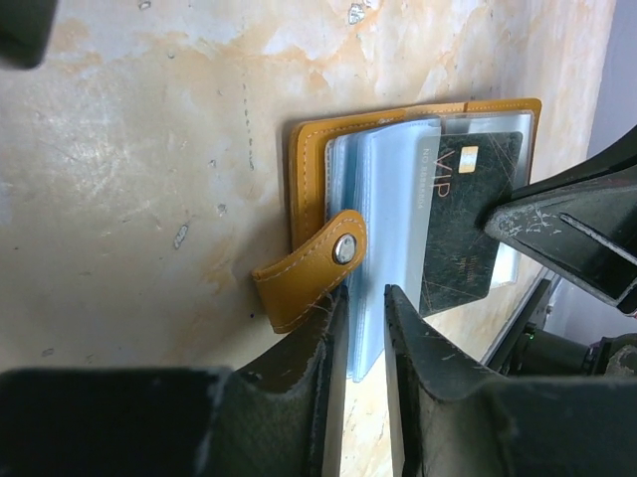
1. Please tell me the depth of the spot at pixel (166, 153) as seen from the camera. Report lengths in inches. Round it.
4 inches
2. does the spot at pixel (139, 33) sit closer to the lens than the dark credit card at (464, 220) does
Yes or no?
Yes
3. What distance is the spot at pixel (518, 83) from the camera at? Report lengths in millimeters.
255 millimeters
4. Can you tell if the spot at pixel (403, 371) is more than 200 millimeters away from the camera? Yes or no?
No
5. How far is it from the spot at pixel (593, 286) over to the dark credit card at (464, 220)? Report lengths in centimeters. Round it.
7 centimeters
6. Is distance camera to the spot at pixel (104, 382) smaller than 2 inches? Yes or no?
Yes
